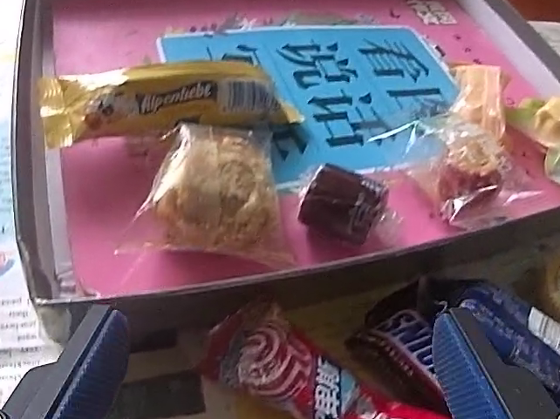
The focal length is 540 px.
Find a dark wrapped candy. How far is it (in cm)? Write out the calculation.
Position in the image: (341, 203)
Edges: (303, 189), (380, 220)
Apparent span = √((380 − 303)² + (220 − 189)²) = 83 px
Real span ≈ 3.1 cm
Depth = focal length × real span ÷ apparent span = 540 × 3.1 ÷ 83 = 20.2 cm
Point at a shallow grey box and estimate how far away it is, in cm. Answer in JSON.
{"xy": [25, 101], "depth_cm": 21.0}
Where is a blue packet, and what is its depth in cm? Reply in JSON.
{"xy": [507, 319], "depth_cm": 17.8}
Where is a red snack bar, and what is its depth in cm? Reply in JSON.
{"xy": [341, 402], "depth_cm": 16.2}
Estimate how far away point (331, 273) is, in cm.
18.0
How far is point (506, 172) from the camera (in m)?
0.22
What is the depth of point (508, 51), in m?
0.35
